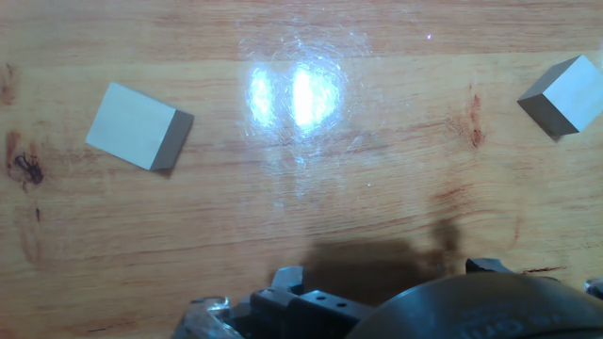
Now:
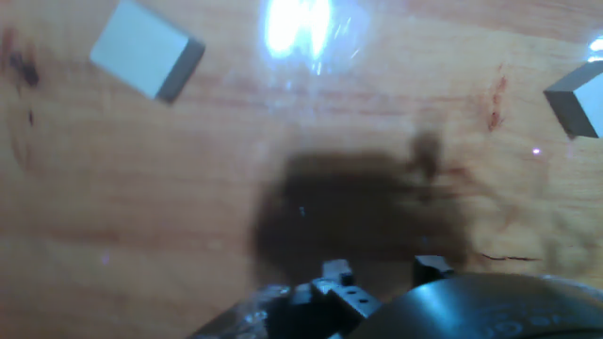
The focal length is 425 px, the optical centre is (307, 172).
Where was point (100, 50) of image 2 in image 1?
[94, 135]
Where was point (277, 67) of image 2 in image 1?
[263, 125]
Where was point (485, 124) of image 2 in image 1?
[469, 142]
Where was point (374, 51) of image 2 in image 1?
[349, 94]
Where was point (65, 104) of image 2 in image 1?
[69, 195]
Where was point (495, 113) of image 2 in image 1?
[476, 130]
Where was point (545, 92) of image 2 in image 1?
[519, 102]
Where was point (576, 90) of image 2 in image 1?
[544, 92]
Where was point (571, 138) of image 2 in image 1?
[556, 140]
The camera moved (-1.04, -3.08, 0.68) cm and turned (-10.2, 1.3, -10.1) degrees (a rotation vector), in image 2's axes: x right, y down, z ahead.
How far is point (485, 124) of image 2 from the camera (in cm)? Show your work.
Same point in image 1: (469, 142)
Lens distortion: small
Corrected for the turn = (469, 142) rotated by (10.2, -1.3, 10.1) degrees = (471, 94)
Parallax in y = 94 - 124 = -30 px
Pixels from centre = 94 - 172 = -78 px
Depth = (focal length × move down - pixels from centre × move ahead) / parallax = (425 × (-3.08) - (-78) × 0.68) / (-30) = (-1309 - (-53.04)) / (-30) = -1255.96 / (-30) = 41.9 cm
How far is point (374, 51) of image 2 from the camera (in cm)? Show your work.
Same point in image 1: (349, 94)
Lens distortion: small
Corrected for the turn = (349, 94) rotated by (10.2, -1.3, 10.1) degrees = (362, 21)
Parallax in y = 21 - 51 = -30 px
Pixels from centre = 21 - 172 = -151 px
Depth = (focal length × move down - pixels from centre × move ahead) / parallax = (425 × (-3.08) - (-151) × 0.68) / (-30) = (-1309 - (-102.68)) / (-30) = -1206.32 / (-30) = 40.2 cm
